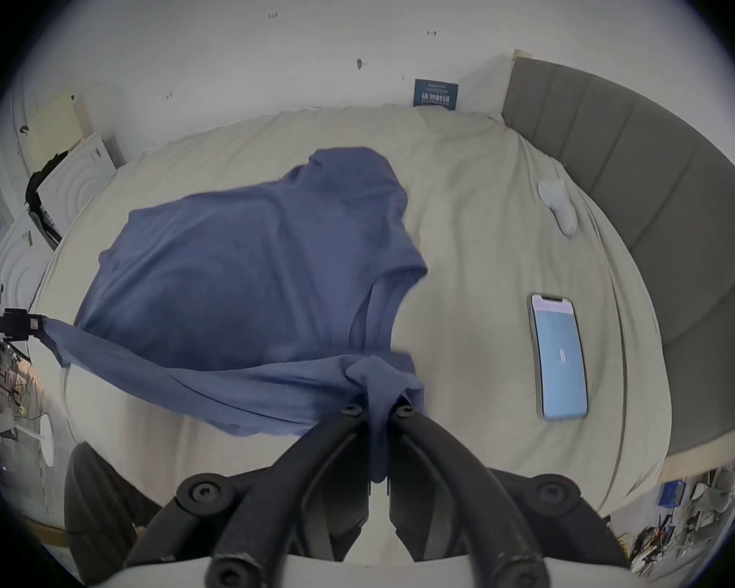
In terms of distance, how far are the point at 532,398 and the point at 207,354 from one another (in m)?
0.327

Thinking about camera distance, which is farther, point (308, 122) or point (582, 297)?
point (308, 122)

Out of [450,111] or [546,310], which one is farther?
[450,111]

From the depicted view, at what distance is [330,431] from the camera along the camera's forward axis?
7.2cm

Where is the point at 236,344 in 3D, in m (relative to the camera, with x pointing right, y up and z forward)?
(-0.131, -0.050, 0.215)

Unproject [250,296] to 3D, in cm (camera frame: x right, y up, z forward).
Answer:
(-13.3, -0.2, 25.2)

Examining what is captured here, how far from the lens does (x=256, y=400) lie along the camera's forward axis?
158 mm

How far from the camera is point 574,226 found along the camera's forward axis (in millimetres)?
278

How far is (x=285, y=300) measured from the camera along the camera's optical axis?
0.818ft

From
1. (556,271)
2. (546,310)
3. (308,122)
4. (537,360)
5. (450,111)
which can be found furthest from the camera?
(450,111)

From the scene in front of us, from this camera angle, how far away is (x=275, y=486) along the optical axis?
0.150ft

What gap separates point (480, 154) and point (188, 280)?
58.3 cm

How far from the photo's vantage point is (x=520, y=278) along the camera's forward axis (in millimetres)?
256

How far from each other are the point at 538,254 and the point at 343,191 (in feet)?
0.968

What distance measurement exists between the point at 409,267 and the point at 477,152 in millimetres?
380

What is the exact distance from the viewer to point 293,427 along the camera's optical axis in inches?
6.28

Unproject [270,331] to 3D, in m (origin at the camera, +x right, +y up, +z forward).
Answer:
(-0.098, -0.037, 0.228)

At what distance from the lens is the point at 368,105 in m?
0.793

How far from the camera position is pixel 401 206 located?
317mm

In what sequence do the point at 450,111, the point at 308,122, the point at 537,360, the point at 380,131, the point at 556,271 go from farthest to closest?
the point at 450,111 > the point at 308,122 > the point at 380,131 > the point at 556,271 > the point at 537,360

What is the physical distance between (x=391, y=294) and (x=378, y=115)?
2.195ft

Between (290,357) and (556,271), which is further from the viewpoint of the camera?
(556,271)

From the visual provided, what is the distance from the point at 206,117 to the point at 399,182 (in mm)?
1154
